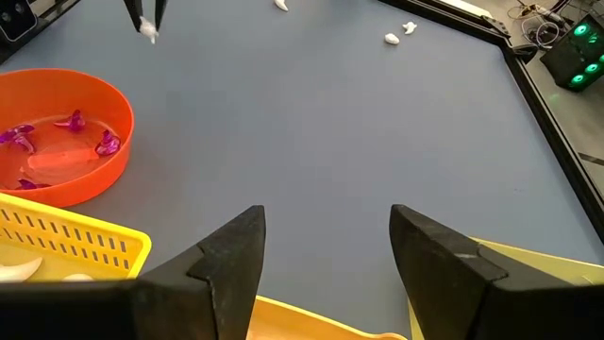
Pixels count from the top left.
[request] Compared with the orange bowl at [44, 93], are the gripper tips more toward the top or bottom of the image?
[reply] bottom
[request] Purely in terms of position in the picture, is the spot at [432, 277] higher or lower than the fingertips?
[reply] lower
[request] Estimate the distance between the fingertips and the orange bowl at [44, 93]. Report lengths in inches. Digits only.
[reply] 11.2
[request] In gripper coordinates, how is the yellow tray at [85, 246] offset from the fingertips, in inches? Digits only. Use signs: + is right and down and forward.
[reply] (-6.0, 2.5, 3.0)
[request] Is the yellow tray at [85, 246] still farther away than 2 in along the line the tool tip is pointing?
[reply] yes
